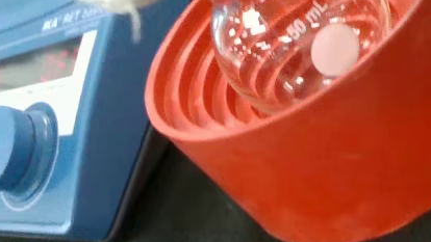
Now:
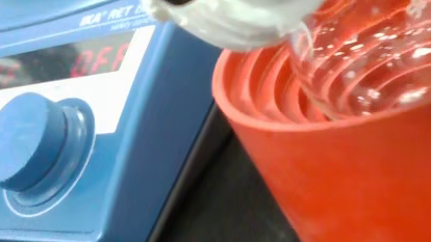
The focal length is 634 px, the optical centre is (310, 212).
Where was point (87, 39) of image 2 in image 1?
[48, 45]
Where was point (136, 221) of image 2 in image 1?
[101, 209]
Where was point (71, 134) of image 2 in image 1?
[39, 137]
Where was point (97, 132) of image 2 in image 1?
[59, 133]
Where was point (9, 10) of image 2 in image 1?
out of view
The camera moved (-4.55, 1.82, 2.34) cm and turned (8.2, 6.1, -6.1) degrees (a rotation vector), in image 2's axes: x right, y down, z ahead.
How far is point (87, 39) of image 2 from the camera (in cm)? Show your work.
Same point in image 1: (48, 45)
Lens distortion: small
Without the rotation = (48, 45) rotated by (-8.2, -6.1, 6.1) degrees = (-10, 103)
Shift in x = -10 - 87 = -97 px
Pixels from centre = -10 - 310 = -320 px
Depth = (focal length * move right - pixels from centre * move ahead) / shift = (634 * (-4.55) - (-320) * 2.34) / (-97) = (-2884.7 - (-748.8)) / (-97) = -2135.9 / (-97) = 22.0 cm
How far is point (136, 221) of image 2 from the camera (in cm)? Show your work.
Same point in image 1: (101, 209)
Lens distortion: small
Without the rotation = (101, 209) rotated by (-8.2, -6.1, 6.1) degrees = (18, 275)
Shift in x = 18 - 136 = -118 px
Pixels from centre = 18 - 310 = -292 px
Depth = (focal length * move right - pixels from centre * move ahead) / shift = (634 * (-4.55) - (-292) * 2.34) / (-118) = (-2884.7 - (-683.28)) / (-118) = -2201.42 / (-118) = 18.7 cm
